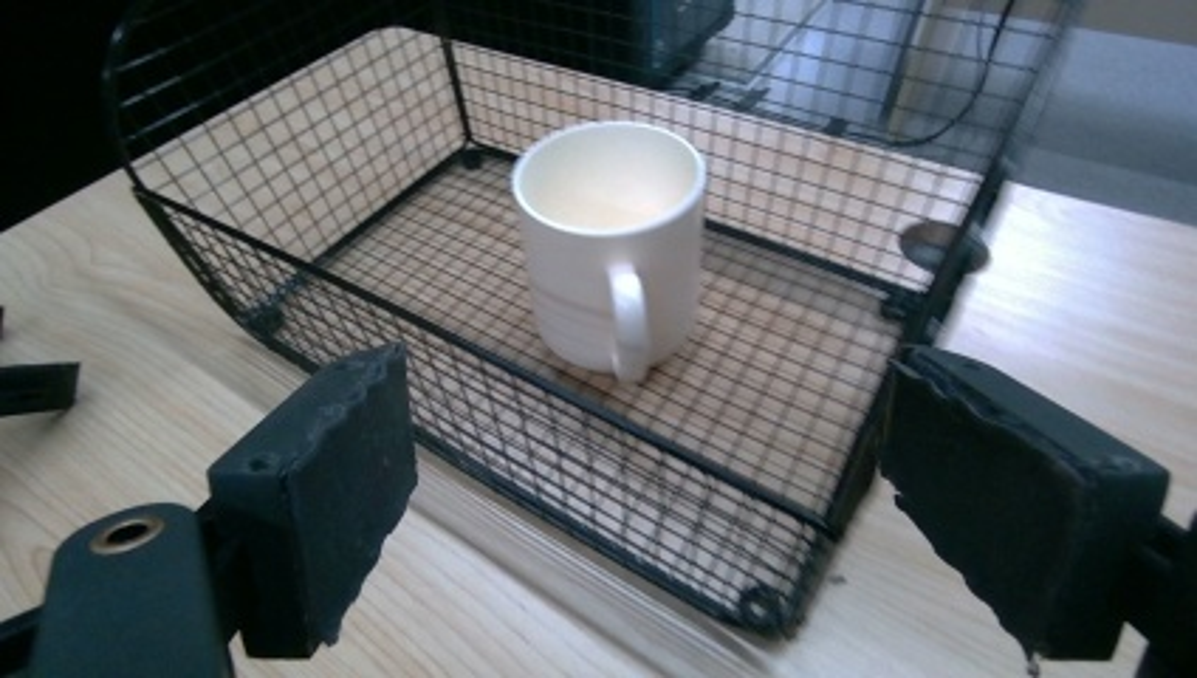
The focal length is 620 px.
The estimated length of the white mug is 5 inches.
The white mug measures 3 inches across.
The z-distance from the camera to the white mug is 9 inches.
